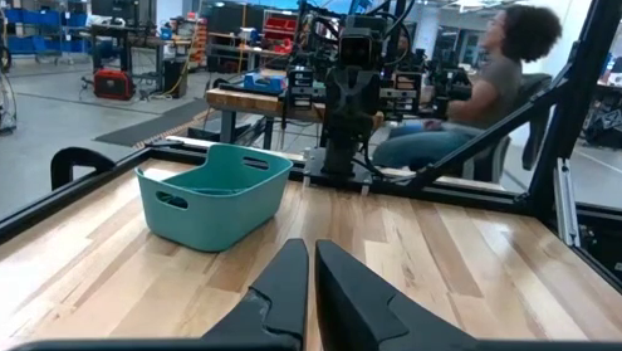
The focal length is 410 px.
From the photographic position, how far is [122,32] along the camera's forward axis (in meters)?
4.634

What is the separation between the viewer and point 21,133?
11.172ft

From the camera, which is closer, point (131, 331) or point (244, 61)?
point (131, 331)

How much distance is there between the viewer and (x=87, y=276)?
1.288ft

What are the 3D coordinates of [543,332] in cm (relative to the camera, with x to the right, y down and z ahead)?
(23.4, 15.9, 41.8)

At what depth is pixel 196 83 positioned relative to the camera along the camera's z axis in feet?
17.212

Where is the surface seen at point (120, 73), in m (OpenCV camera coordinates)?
(-2.277, -1.213, 4.719)

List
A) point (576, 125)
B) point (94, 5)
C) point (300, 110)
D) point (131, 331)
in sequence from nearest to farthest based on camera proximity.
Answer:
point (131, 331) < point (576, 125) < point (300, 110) < point (94, 5)

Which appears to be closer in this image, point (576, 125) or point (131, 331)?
point (131, 331)

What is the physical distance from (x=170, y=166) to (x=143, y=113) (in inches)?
164.73

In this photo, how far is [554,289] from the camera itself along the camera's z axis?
500 mm

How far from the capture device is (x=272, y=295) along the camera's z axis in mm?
72

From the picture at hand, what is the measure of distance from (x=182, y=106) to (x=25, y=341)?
519.2cm

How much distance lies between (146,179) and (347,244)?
0.871 feet

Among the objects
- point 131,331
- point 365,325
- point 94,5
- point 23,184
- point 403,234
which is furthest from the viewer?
point 94,5

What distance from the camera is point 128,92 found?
489.1 centimetres

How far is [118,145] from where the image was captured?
3.390m

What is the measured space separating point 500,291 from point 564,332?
0.076 m

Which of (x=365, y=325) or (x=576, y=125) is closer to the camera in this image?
(x=365, y=325)

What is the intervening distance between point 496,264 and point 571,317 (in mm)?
108

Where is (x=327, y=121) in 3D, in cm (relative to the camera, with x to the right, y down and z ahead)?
(2.7, -9.4, 71.9)

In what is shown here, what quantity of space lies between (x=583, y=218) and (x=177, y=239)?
0.667 meters

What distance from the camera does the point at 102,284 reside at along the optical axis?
0.384 meters
